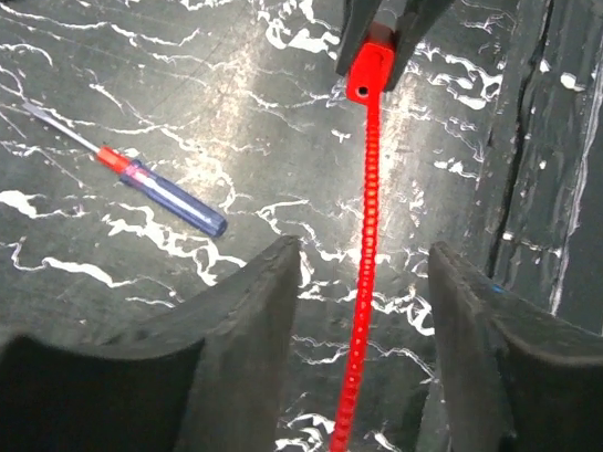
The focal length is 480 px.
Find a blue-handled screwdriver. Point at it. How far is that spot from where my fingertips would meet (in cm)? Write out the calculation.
Where the fingertips would meet: at (360, 248), depth ≈ 14.9 cm
Blue-handled screwdriver: at (137, 176), depth ≈ 34.9 cm
Ahead = object depth - fingertip depth = 34.9 - 14.9 = 20.0 cm
Right of the fingertips ≈ -16.7 cm
Down from the fingertips ≈ -2.9 cm
Total distance = sqrt(ahead^2 + right^2 + down^2) = sqrt(20.0^2 + (-16.7)^2 + (-2.9)^2) = 26.2 cm
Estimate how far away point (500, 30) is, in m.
0.454
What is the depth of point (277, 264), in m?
0.117
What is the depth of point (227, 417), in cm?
7.6
